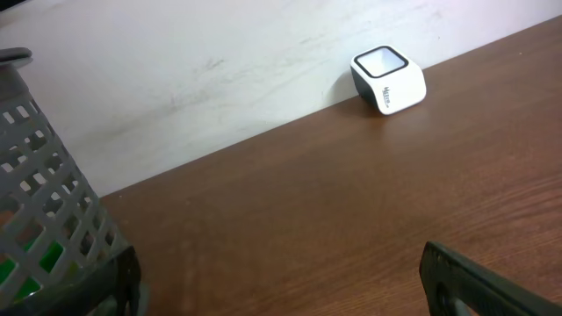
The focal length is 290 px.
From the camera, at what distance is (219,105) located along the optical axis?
594 mm

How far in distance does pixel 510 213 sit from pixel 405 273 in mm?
116

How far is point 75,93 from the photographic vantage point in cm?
54.9

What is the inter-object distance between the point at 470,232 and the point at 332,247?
131mm

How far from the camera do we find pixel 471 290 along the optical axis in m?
0.071

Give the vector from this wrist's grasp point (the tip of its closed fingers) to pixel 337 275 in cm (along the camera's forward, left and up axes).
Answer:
(17.9, -5.5, -7.9)

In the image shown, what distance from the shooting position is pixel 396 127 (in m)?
0.455

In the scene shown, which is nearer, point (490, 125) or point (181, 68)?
point (490, 125)

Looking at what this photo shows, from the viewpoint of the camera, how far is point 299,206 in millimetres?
378

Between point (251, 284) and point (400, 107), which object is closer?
point (251, 284)

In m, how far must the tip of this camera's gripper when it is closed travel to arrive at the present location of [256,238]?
0.272

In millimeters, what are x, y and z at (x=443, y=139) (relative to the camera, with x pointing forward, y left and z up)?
(389, -221, 27)

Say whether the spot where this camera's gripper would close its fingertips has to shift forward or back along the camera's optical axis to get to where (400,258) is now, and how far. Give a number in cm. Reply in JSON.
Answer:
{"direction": "forward", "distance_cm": 17.1}

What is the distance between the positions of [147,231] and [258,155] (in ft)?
0.751

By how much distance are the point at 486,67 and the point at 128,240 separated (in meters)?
0.692

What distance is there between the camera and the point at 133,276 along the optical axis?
92 mm

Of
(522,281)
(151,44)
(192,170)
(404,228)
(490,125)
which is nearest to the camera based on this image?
(522,281)

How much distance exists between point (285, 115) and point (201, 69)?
0.195m

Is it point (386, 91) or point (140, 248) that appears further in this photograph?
point (386, 91)

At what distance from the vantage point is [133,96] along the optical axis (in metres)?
0.565

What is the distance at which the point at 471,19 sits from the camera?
1.888ft

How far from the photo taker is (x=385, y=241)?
28.6 cm

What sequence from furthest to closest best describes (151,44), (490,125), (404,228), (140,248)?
(151,44), (140,248), (490,125), (404,228)

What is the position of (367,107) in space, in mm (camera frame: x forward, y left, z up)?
(549, -165, 98)

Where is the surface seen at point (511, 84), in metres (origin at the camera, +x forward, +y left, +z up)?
(0.439, -0.358, 0.115)

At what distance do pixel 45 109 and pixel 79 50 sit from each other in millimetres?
146

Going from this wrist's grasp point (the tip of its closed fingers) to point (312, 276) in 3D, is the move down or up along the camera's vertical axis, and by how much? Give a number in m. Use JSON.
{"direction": "down", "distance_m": 0.084}
